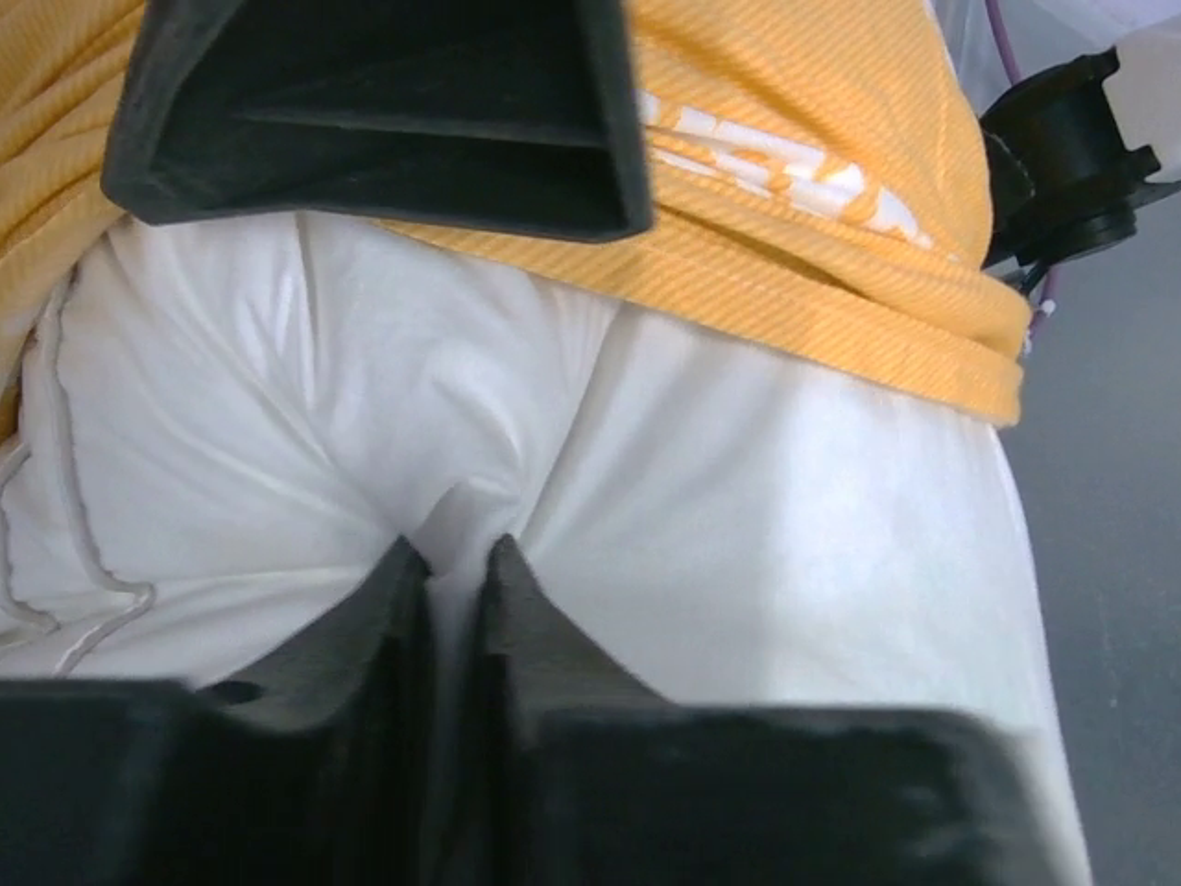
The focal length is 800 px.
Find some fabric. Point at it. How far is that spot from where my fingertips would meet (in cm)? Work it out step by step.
Where the fingertips would meet: pixel (463, 541), depth ~ 14.9 cm
Fabric: pixel (322, 388), depth ~ 15.0 cm
Ahead = object depth - fingertip depth = 15.0 - 14.9 = 0.1 cm
Right of the fingertips ~ -2.7 cm
Down from the fingertips ~ -2.9 cm
Distance = sqrt(ahead**2 + right**2 + down**2) = sqrt(0.1**2 + (-2.7)**2 + (-2.9)**2) = 4.0 cm
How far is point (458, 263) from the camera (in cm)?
15.4
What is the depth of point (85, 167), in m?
0.151
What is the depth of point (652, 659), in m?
0.153
